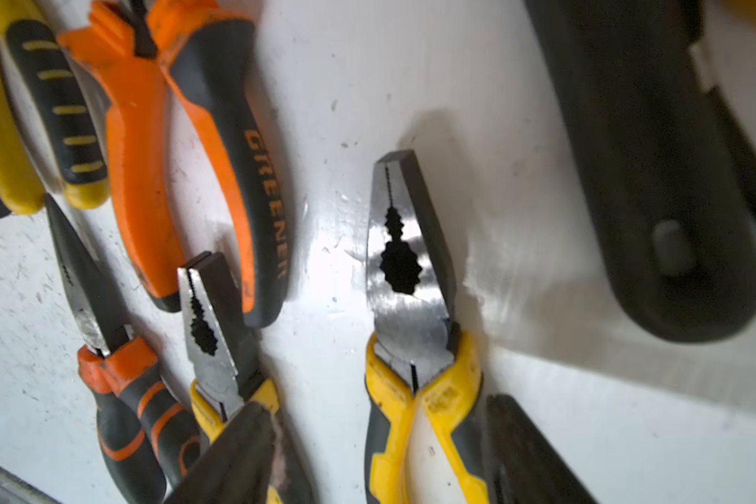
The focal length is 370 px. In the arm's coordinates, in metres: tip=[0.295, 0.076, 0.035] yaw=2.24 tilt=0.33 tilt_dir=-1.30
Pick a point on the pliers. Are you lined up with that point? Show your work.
Pliers: pixel (423, 358)
Going straight down, the gripper lands at: (386, 386)
Error right in the image ≈ 0.010 m
Error up in the image ≈ 0.011 m
Image right, in the arm's axes = (cos(yaw), sin(yaw)) = (cos(2.24), sin(2.24)) = (-0.620, 0.784)
Image up, in the arm's axes = (-sin(yaw), cos(yaw)) = (-0.784, -0.620)
Move = error right * image right + error up * image up = 0.010 * (-0.620, 0.784) + 0.011 * (-0.784, -0.620) = (-0.015, 0.001) m
Goal = tip + move = (0.295, 0.076) + (-0.015, 0.001) = (0.280, 0.077) m
Distance to move = sqrt((-0.015)^2 + 0.001^2) = 0.015 m
Lined up (within 0.02 m)? 0.015 < 0.02, so yes
